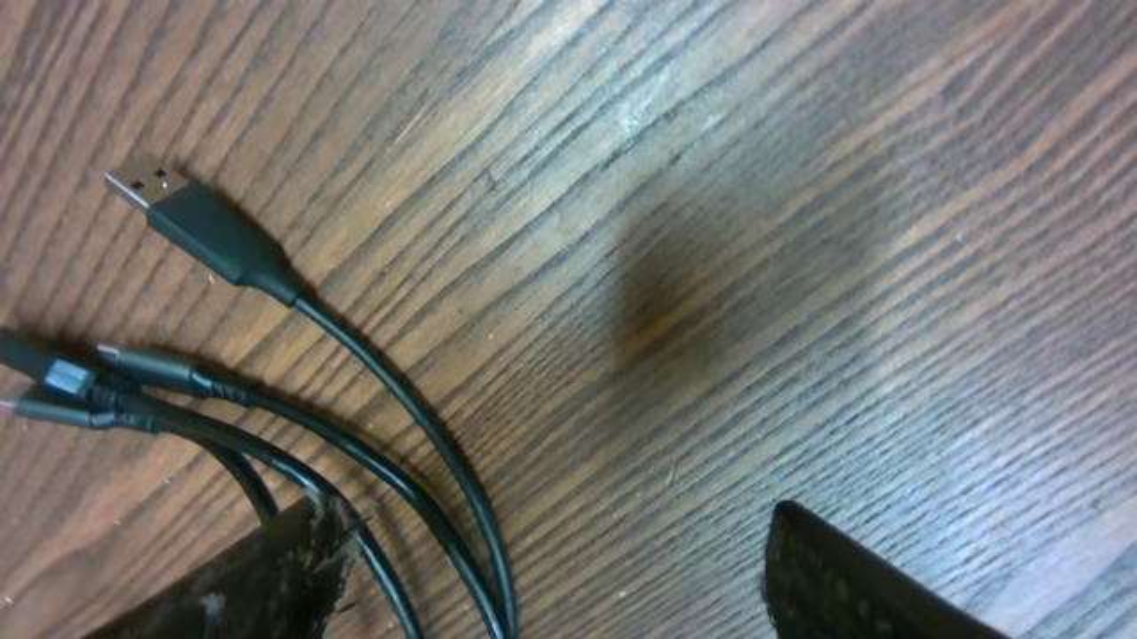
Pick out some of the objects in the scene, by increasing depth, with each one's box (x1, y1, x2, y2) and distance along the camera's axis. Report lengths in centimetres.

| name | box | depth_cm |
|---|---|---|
| black USB cable | [105, 156, 519, 637] | 13.9 |
| black USB cable | [0, 385, 279, 524] | 15.2 |

